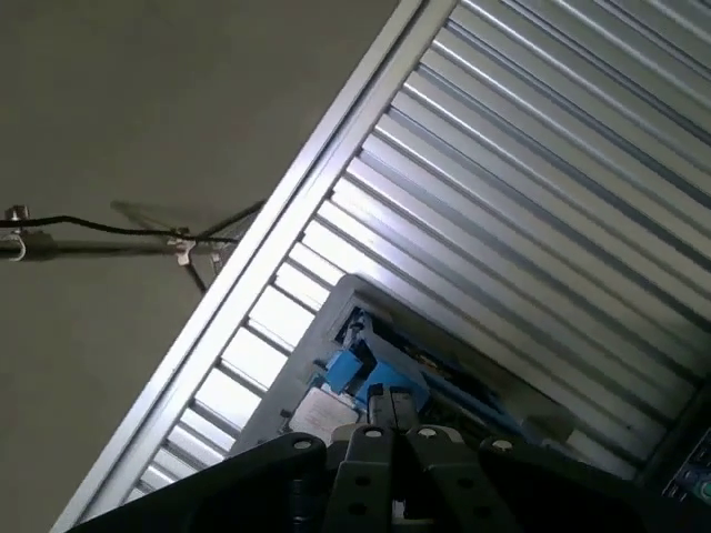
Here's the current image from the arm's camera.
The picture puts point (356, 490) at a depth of 82 millimeters.
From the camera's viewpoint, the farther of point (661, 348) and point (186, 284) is point (186, 284).
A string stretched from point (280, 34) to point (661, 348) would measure 1113 millimeters.
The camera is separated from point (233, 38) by 1117 millimeters.
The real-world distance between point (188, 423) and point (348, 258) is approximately 184 millimeters.
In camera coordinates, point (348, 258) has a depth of 341 millimeters.
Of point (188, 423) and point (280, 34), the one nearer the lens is point (188, 423).
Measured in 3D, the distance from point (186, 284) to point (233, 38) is 655 millimeters.
